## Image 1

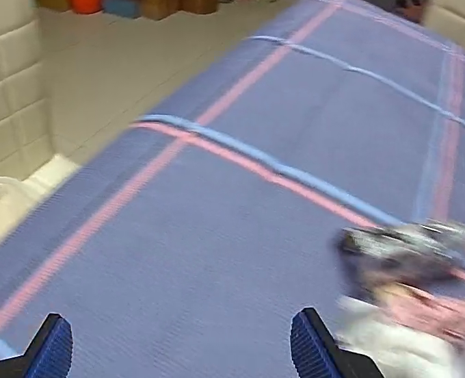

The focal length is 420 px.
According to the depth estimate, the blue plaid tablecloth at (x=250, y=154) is 0.25 m from the camera.
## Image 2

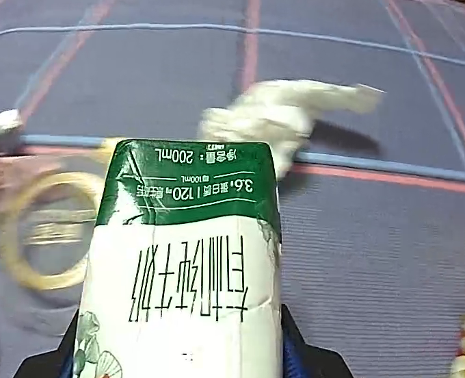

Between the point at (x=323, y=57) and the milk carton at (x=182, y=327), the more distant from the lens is the point at (x=323, y=57).
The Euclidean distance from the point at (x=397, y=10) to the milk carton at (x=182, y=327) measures 0.45 m.
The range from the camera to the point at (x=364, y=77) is 0.31 m.
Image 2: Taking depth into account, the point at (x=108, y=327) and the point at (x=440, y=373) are 0.14 m apart.
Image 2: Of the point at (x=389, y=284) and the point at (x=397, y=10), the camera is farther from the point at (x=397, y=10).
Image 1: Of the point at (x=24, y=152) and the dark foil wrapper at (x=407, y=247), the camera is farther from the point at (x=24, y=152).
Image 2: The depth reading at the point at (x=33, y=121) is 0.25 m.
